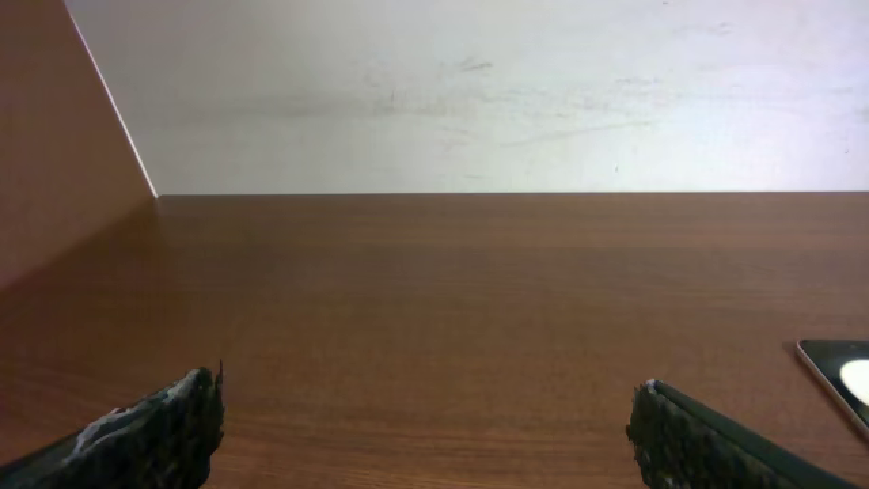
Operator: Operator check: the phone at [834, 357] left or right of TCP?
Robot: right
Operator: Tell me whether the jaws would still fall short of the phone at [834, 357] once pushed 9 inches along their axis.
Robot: no
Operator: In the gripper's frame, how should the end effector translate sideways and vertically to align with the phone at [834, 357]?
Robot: right by 11.3 inches; down by 5.5 inches
